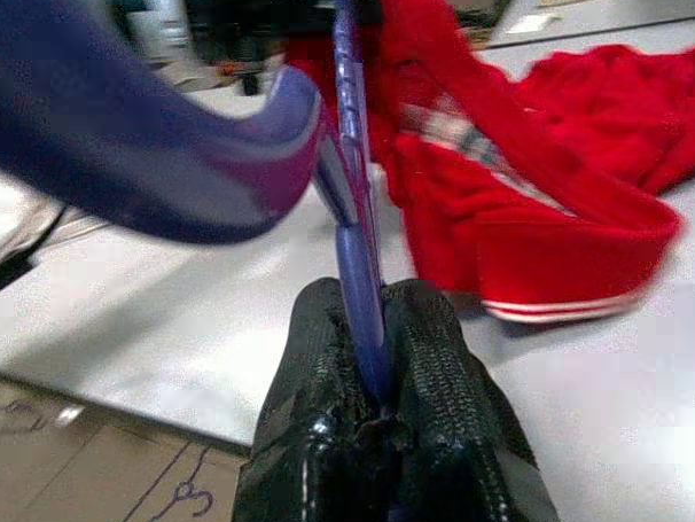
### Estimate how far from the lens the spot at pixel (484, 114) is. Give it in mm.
The estimated depth of the spot at pixel (484, 114) from the camera is 236 mm.

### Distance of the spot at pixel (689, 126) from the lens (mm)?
The distance between the lens and the spot at pixel (689, 126) is 308 mm.

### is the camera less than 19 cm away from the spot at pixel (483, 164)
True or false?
false

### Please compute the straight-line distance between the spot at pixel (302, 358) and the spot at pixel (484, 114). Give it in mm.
The Euclidean distance from the spot at pixel (302, 358) to the spot at pixel (484, 114) measures 205 mm.

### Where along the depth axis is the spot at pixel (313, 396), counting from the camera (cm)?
The spot at pixel (313, 396) has a depth from the camera of 6.1 cm.

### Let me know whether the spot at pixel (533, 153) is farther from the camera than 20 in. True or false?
false

